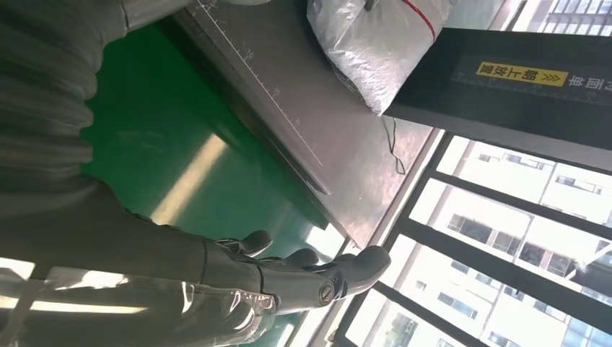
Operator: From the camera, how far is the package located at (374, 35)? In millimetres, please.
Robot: About 296 mm
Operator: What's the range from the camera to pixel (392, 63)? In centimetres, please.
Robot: About 32.7 cm
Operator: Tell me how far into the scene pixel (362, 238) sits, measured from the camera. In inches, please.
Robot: About 26.2 in
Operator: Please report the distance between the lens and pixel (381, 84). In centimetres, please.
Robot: About 33.9 cm
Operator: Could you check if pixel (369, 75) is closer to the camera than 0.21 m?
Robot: No
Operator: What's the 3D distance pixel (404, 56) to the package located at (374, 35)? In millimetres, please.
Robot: About 54 mm
